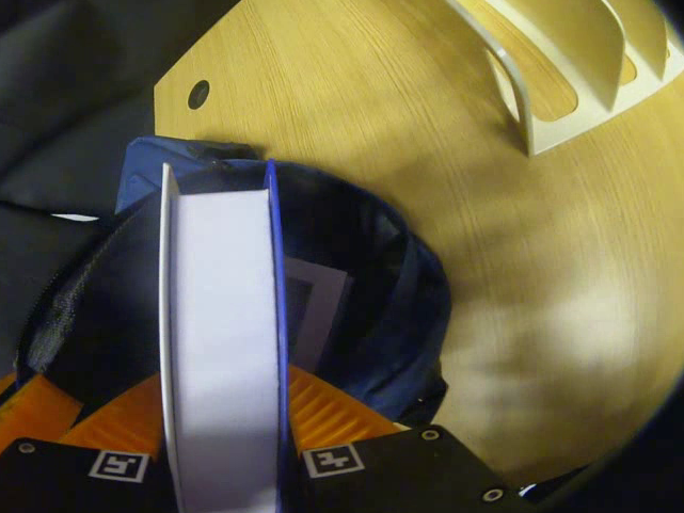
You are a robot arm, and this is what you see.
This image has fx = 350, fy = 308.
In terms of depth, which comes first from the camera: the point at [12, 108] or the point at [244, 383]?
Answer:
point at [244, 383]
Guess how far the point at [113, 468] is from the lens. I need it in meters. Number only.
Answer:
0.06
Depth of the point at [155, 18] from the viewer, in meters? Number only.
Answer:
0.32
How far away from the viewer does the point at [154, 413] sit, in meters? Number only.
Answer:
0.10
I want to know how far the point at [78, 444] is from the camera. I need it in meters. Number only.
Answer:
0.07
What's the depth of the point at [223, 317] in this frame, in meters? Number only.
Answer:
0.11
